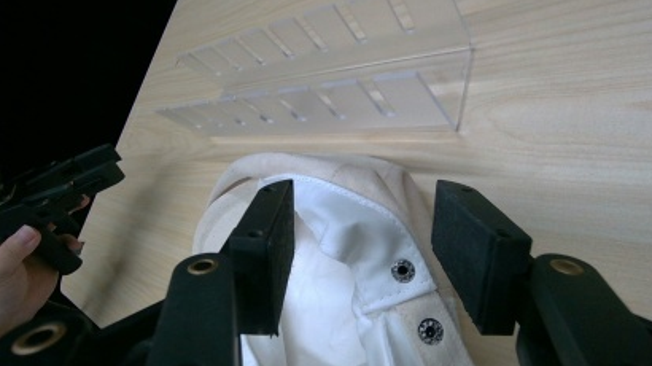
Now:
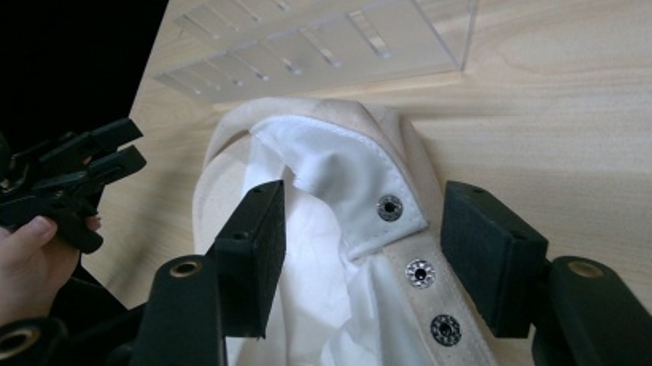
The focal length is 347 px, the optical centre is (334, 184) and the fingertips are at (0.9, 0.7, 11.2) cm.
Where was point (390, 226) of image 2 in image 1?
[403, 287]
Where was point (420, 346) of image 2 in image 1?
out of view
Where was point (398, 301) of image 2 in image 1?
[411, 357]
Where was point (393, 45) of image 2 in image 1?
[397, 107]
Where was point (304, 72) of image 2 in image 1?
[309, 120]
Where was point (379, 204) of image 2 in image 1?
[393, 266]
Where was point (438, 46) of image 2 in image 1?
[438, 113]
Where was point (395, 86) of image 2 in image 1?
[394, 139]
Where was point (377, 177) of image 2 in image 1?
[393, 243]
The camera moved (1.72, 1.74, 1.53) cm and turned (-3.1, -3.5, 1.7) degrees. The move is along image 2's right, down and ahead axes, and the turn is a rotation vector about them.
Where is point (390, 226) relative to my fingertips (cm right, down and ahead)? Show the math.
Same point in image 1: (403, 287)
Lens distortion: small
Corrected for the turn = (403, 287) rotated by (3.1, 3.5, -1.7) degrees = (427, 266)
Shift in y = 266 - 226 = 40 px
Pixels from centre = 266 - 184 = 82 px
Depth = (focal length · move down - pixels from centre · move ahead) / shift = (347 · 1.74 - 82 · 1.53) / 40 = (603.78 - 125.46) / 40 = 478.32 / 40 = 12.0 cm
Right of the camera = (x - centre x) · depth / focal length = (390 - 334) · 12.0 / 347 = 1.9 cm
Down from the camera = (y - centre y) · depth / focal length = (226 - 184) · 12.0 / 347 = 1.5 cm
Offset = (right, down, depth) - fingertips = (1.9, 1.5, 12.0) - (0.9, 0.7, 11.2) = (1.0, 0.8, 0.8) cm
Would closing now pinch that exact spot? maybe
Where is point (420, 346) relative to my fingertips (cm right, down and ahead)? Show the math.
Same point in image 1: out of view, so can't triangulate
Depth ≈ 10.6 cm
Right of the camera = (x - centre x) · depth / focal length = (420 - 334) · 10.6 / 347 = 2.6 cm
Down from the camera = (y - centre y) · depth / focal length = (346 - 184) · 10.6 / 347 = 4.9 cm
Offset = (right, down, depth) - fingertips = (2.6, 4.9, 10.6) - (0.9, 0.7, 11.2) = (1.7, 4.2, -0.6) cm
Would closing now pinch that exact spot? no
